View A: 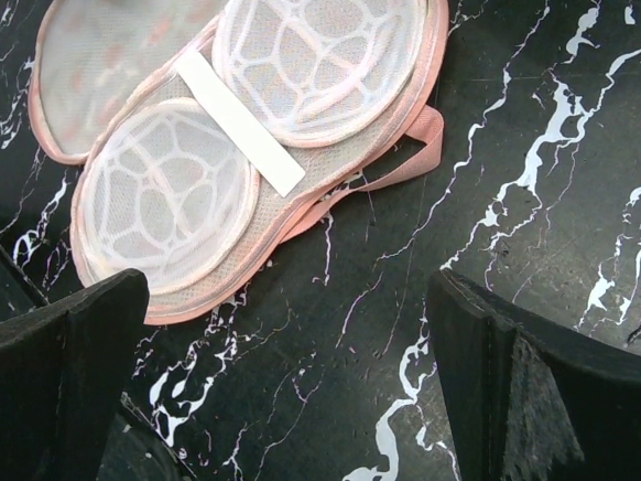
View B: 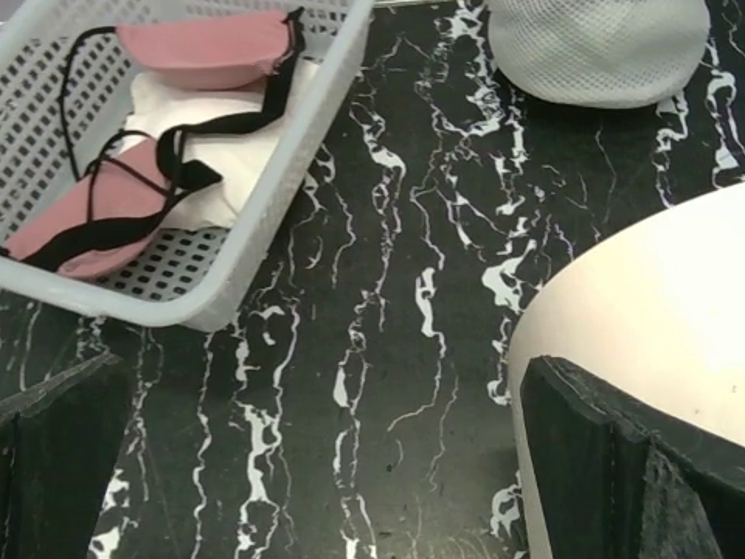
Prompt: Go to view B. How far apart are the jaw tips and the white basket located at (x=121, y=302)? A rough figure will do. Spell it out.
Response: twenty-five centimetres

